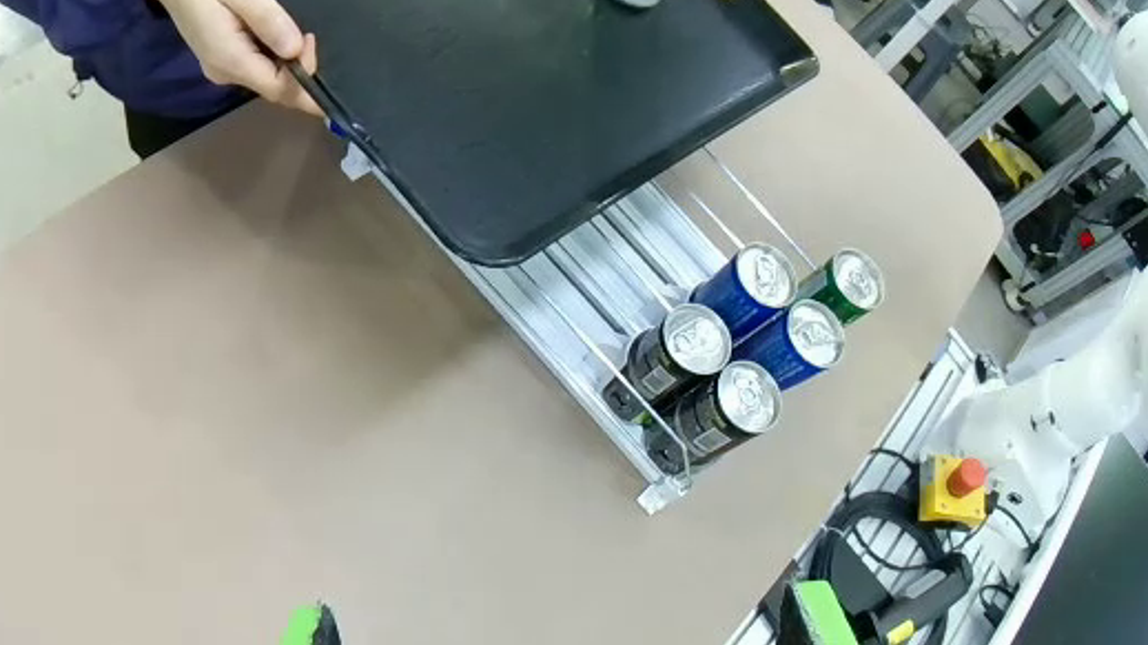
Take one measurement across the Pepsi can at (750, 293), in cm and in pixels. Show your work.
Physical size ~ 4.9 cm
Edge pixels: (726, 264), (770, 317)
Apparent size = sqrt((770 - 726)**2 + (317 - 264)**2) = 69 px
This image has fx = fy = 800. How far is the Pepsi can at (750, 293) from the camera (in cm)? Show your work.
Depth = focal length * physical size / apparent size = 800 * 4.9 / 69 = 56.8 cm
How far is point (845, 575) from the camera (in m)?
0.805
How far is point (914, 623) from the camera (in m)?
0.769
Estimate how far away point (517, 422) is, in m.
0.612
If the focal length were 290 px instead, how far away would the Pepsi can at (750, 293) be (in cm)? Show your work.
Depth = focal length * physical size / apparent size = 290 * 4.9 / 69 = 20.6 cm
